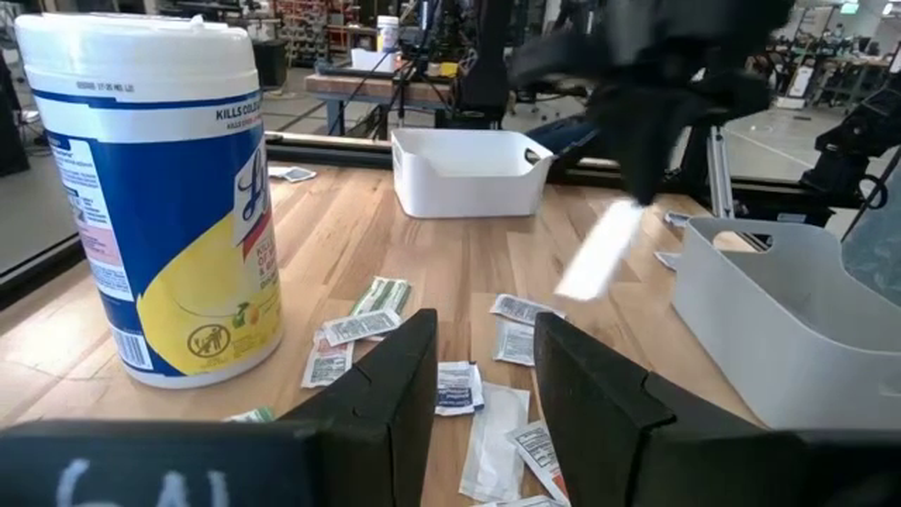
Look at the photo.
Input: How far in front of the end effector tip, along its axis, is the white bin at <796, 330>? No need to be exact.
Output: Roughly 0.14 meters ahead of the tips.
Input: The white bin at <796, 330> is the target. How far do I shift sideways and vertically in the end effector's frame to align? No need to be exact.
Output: Go 0.19 meters to the right and 0.08 meters down.
